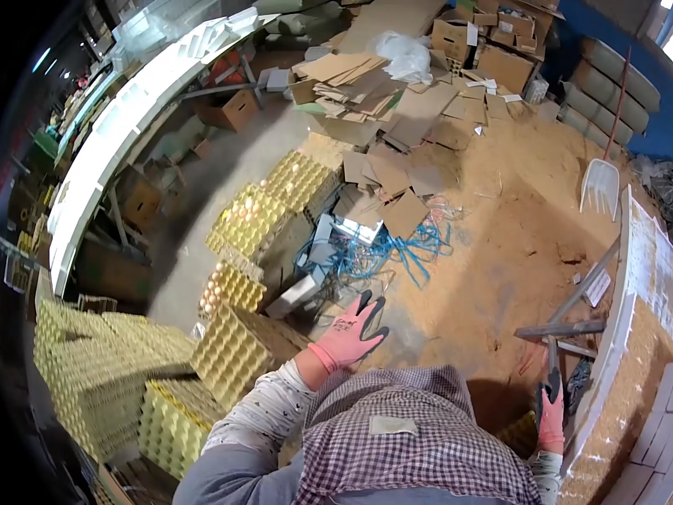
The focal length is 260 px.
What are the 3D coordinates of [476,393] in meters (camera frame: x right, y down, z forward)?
(0.720, 0.763, 1.088)

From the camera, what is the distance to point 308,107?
1.14 metres

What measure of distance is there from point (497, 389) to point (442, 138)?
1.67 m

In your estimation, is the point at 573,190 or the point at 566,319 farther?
the point at 573,190

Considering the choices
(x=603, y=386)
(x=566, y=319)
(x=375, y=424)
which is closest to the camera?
(x=375, y=424)

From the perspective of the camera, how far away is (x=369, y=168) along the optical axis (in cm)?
141.9

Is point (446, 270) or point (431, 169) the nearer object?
point (446, 270)

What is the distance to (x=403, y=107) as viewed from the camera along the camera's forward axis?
5.385 feet

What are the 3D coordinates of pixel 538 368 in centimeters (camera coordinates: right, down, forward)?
(118.2, 70.9, 109.0)

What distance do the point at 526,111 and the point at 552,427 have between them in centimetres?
247.4

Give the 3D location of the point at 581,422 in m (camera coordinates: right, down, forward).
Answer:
(0.619, 0.462, 0.332)

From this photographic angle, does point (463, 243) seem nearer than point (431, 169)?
Yes

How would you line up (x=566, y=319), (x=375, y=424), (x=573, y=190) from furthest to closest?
1. (x=573, y=190)
2. (x=566, y=319)
3. (x=375, y=424)

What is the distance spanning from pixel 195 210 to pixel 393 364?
5.850 feet

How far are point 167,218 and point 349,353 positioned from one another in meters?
2.09

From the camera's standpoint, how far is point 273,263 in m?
1.26

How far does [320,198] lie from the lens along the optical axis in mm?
1346

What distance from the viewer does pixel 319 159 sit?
53.10 inches

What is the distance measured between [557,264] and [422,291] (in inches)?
39.78

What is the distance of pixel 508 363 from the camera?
3.713 ft

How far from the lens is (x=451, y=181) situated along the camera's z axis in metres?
1.52

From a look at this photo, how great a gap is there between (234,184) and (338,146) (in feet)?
2.97

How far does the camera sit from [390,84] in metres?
1.03
